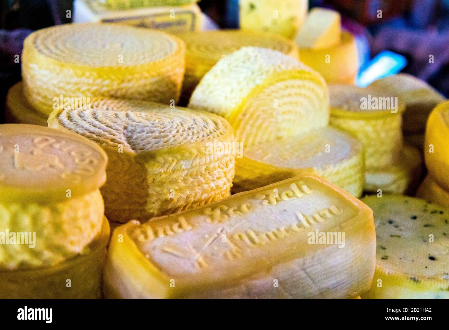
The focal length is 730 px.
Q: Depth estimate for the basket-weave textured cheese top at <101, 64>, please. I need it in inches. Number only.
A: 31.0
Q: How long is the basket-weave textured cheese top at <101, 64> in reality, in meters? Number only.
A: 0.180
